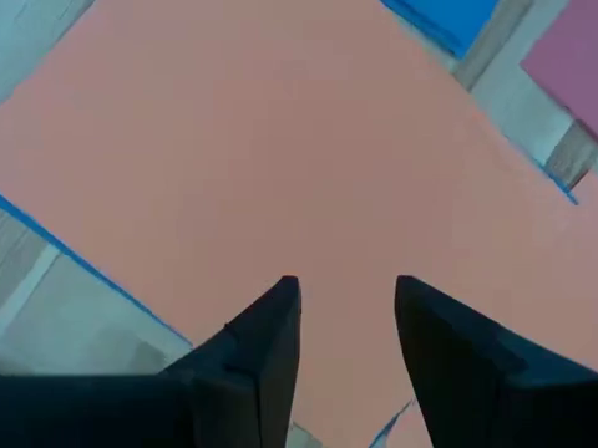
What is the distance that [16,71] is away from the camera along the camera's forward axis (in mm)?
233

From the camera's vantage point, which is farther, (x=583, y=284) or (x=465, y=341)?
(x=583, y=284)

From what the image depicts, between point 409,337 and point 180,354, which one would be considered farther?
point 180,354

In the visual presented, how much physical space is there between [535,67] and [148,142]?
248mm

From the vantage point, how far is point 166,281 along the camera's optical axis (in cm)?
25.1

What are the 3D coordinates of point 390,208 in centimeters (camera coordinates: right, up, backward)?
(5.9, 1.0, -25.7)

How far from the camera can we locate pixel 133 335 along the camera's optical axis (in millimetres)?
253

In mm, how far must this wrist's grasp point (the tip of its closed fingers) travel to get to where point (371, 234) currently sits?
153

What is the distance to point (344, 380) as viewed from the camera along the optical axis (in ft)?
0.87

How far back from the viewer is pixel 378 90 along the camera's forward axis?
9.80 inches

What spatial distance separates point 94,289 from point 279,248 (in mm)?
115

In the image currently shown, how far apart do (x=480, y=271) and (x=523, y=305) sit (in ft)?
0.14

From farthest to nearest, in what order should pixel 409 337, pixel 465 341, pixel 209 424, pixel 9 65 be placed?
pixel 9 65 > pixel 409 337 > pixel 465 341 > pixel 209 424

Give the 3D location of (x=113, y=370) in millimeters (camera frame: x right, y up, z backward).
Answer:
(-115, -91, -254)

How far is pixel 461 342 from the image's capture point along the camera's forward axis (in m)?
0.07

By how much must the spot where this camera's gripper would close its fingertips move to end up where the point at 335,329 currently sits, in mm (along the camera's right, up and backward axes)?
(9, -48, -153)

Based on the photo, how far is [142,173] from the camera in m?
0.24

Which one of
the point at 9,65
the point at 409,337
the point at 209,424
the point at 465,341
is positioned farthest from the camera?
the point at 9,65

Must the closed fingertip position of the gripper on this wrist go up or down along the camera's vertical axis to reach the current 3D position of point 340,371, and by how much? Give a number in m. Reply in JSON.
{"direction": "down", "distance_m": 0.078}

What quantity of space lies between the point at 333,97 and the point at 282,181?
60 mm

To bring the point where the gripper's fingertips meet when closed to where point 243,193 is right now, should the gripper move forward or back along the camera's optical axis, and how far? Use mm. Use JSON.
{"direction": "forward", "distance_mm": 141}

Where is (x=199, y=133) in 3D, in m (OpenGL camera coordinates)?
(-0.059, 0.054, -0.244)

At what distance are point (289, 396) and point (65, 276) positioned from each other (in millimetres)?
212

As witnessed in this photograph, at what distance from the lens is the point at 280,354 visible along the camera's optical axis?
0.239 ft

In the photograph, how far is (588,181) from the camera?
0.868ft

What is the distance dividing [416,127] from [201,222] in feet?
0.48

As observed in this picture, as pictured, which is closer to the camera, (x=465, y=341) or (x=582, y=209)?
(x=465, y=341)
